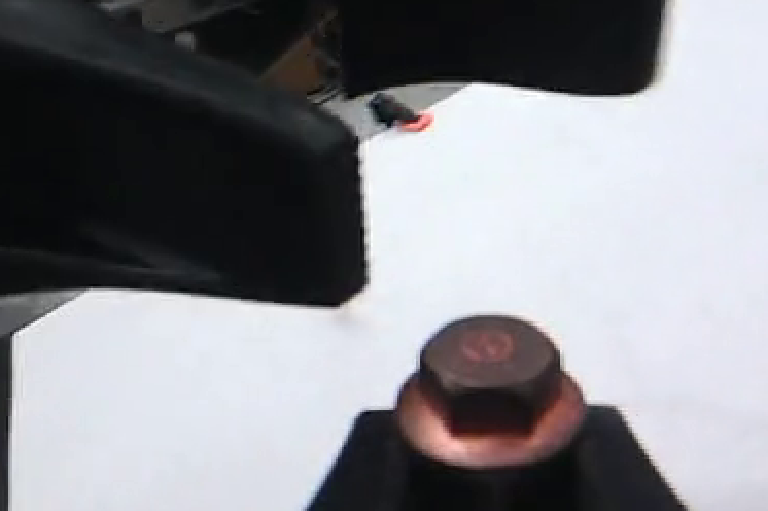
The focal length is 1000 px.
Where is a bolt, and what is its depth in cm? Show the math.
Pixel: (493, 369)
Endpoints: (419, 376), (563, 376)
Span in the image = 563 - 419 = 144 px
Physical span ≈ 1.5 cm
Distance from the camera = focal length × physical span / span in the image = 1000 × 1.5 / 144 = 10.4 cm
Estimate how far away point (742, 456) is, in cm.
41.2
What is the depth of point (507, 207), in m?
0.600
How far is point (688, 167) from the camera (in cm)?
57.5
